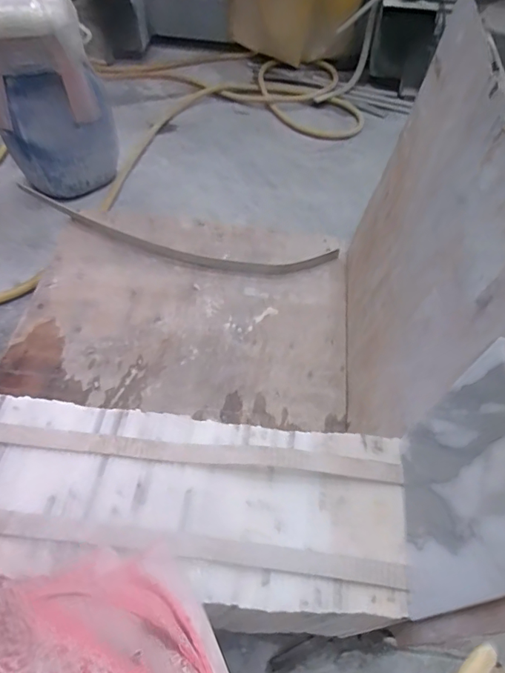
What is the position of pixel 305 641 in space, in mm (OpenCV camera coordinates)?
(130, 739, 1057)

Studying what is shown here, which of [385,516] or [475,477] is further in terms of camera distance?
[385,516]

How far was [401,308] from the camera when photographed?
3.376ft

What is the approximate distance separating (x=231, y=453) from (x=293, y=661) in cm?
62.8

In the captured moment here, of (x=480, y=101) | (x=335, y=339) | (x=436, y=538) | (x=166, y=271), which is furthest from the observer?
(x=166, y=271)

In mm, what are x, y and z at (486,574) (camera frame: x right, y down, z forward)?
(275, 278, 509)

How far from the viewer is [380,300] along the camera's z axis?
46.56 inches

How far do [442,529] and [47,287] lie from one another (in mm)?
1307

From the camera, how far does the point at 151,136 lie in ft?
8.208

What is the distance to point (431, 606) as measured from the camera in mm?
624

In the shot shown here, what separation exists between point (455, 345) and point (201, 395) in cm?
68.1

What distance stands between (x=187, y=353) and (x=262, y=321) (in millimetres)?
246

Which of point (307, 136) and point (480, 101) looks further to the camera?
point (307, 136)

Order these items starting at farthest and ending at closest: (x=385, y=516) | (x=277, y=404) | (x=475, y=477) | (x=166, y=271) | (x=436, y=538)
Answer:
(x=166, y=271), (x=277, y=404), (x=385, y=516), (x=436, y=538), (x=475, y=477)

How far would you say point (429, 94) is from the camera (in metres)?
1.157

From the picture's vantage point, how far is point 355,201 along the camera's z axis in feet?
6.671

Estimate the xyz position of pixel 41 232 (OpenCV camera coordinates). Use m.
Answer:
(-0.832, -0.402, 1.991)

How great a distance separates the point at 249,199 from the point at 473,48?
1324 millimetres

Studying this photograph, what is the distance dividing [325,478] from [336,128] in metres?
2.138

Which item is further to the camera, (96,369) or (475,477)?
(96,369)

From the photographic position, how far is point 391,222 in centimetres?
126.3

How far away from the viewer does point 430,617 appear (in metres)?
0.616

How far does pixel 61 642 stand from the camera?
246 millimetres
